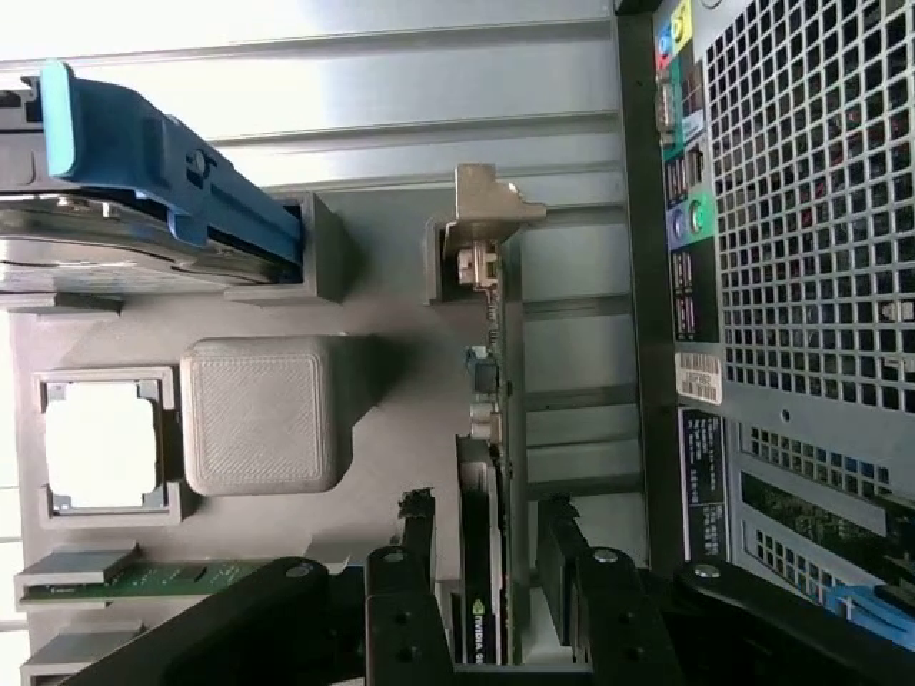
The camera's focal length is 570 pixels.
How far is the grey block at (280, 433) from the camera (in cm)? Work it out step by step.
Real size ≈ 2.8 cm
Edge pixels: (277, 337), (282, 493)
Apparent size = √((282 - 277)² + (493 - 337)²) = 156 px
Depth = focal length · real size / apparent size = 570 · 2.8 / 156 = 10.2 cm
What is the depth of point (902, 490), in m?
0.119
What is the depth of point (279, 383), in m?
0.100
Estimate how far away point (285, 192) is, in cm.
23.8
